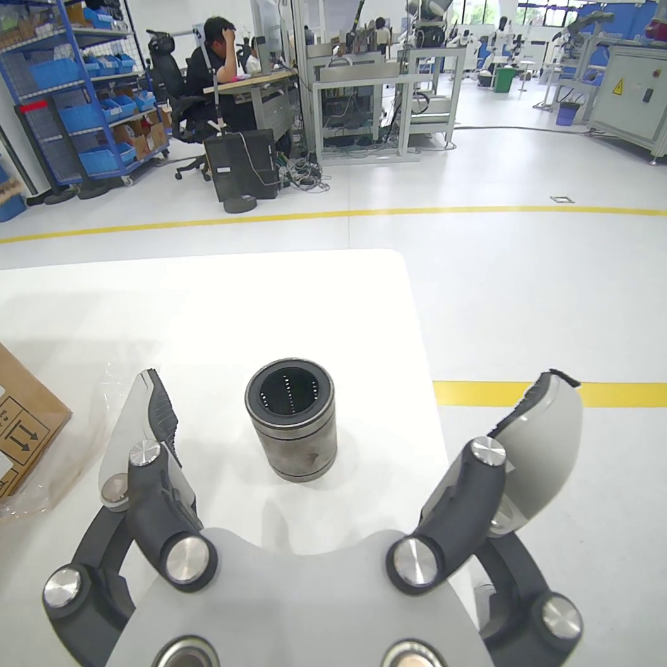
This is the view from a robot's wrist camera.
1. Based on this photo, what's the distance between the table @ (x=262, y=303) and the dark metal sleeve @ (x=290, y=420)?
Roughly 8.4 in
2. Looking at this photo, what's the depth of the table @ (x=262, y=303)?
Roughly 14.1 in
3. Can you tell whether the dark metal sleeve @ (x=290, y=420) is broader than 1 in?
Yep
